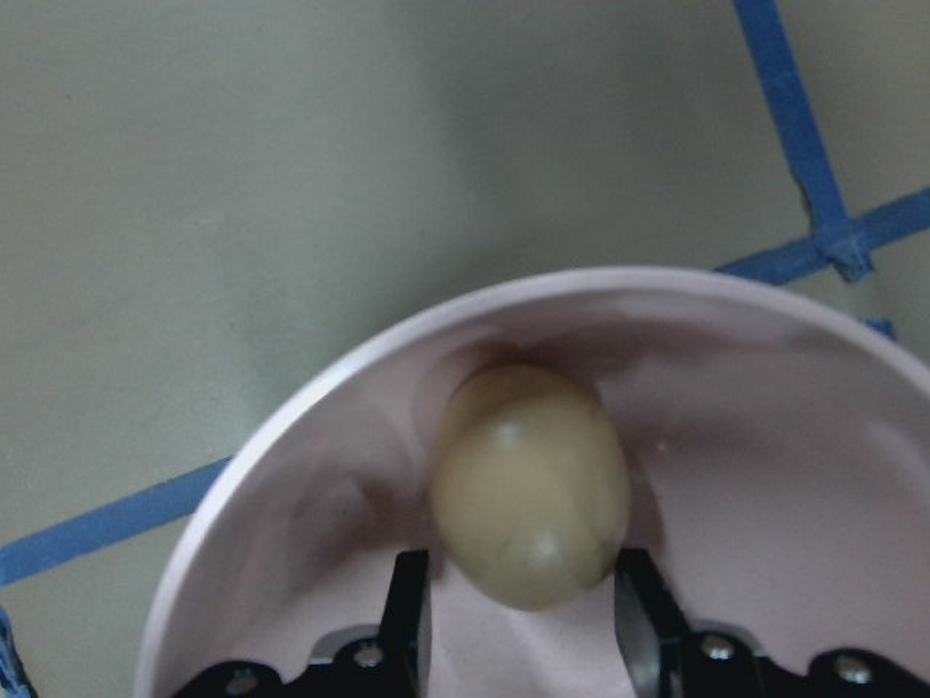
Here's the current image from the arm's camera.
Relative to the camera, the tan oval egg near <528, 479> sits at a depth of 5 in.
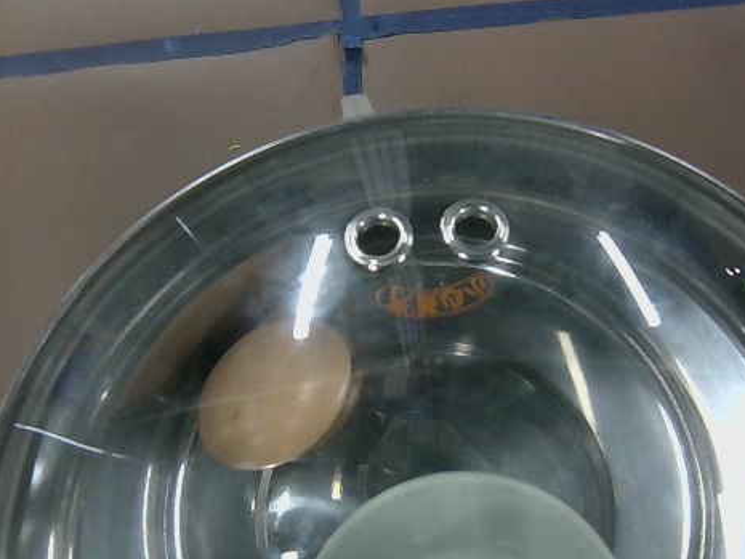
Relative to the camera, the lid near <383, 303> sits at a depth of 9 in.
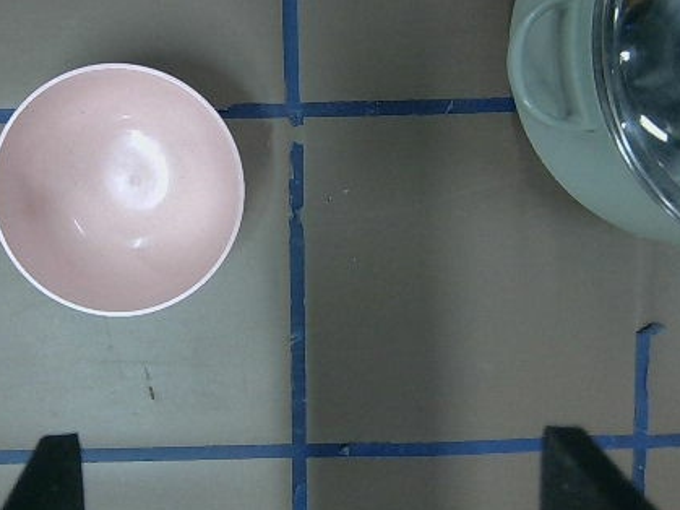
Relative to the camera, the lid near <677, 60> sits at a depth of 18 in.
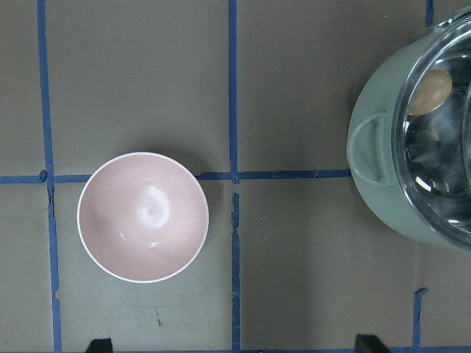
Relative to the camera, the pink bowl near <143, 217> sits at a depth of 20 in.
